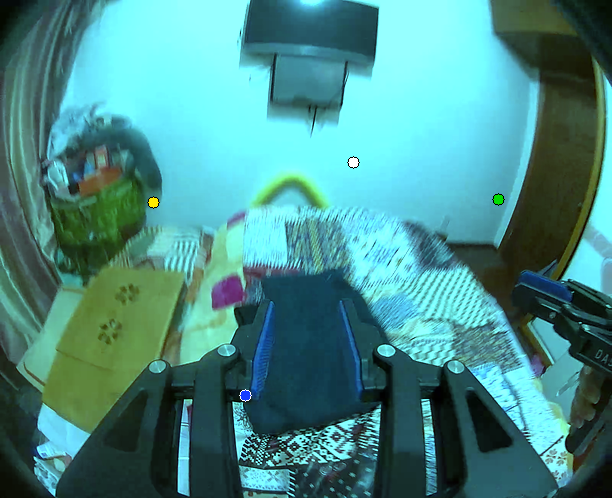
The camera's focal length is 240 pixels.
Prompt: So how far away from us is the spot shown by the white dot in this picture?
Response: 134.8 centimeters

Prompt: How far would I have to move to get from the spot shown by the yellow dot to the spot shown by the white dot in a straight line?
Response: 131.3 centimeters

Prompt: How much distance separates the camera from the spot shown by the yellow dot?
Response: 130.0 centimeters

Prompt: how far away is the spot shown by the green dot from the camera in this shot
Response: 159.9 centimeters

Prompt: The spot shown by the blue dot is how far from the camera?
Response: 6.5 centimeters

